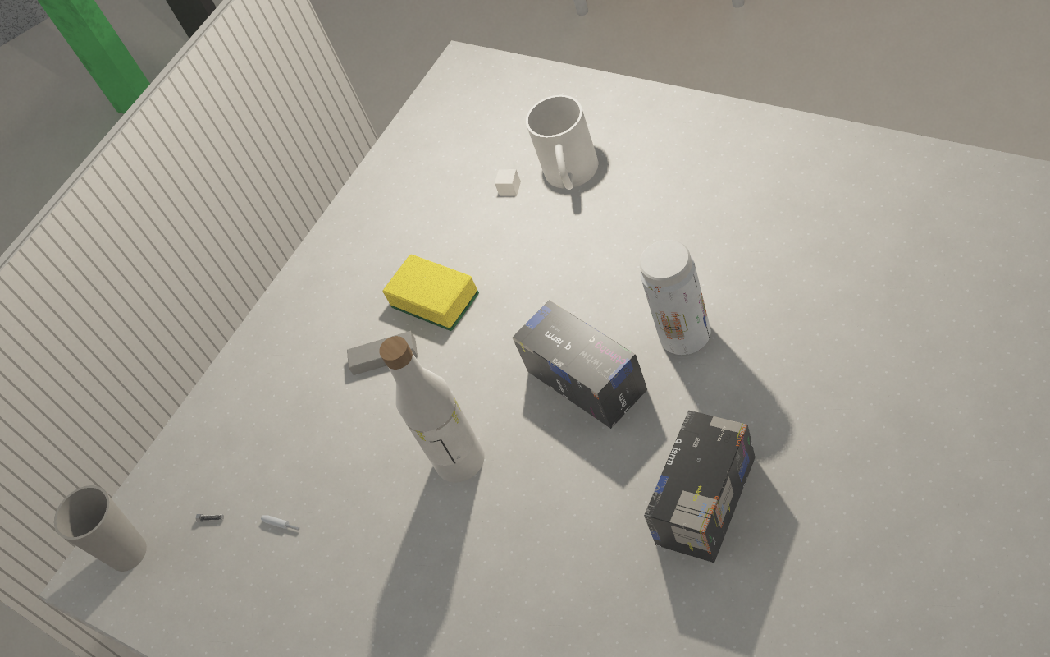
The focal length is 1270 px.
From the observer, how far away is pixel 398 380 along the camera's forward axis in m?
1.32

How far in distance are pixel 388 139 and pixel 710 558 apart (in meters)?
0.82

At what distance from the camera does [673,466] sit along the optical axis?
1.32 metres

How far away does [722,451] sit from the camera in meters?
1.31

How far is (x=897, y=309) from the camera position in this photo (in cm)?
144.1

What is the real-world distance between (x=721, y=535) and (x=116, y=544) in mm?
689

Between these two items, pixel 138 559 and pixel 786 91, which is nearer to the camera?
pixel 138 559

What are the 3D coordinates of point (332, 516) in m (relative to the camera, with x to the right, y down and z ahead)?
(-0.224, 0.219, 1.475)

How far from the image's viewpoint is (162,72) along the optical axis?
185.2 cm

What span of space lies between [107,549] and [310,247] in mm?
499

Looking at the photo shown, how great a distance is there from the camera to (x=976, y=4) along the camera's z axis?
9.097ft

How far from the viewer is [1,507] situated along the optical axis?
1.80 metres

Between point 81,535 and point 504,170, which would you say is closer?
point 81,535

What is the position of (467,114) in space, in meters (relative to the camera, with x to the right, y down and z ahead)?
(-0.083, -0.306, 1.815)

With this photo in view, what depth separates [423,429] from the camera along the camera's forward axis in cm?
136.7

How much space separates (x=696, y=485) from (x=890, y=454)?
0.22 meters

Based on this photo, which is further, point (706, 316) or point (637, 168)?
point (637, 168)

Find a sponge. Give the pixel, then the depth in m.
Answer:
(431, 291), 1.588 m
